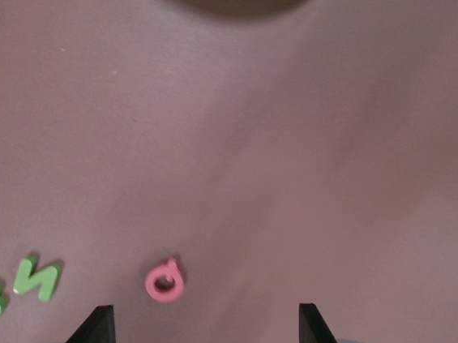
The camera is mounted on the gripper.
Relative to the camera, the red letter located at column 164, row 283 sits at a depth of 276 mm.
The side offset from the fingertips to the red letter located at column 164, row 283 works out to 43 mm left.
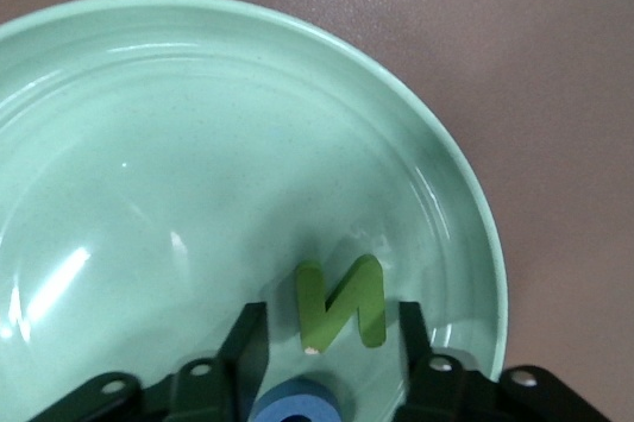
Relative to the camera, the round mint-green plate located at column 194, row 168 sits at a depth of 147 mm.
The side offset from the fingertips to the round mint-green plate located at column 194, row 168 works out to 43 mm left.
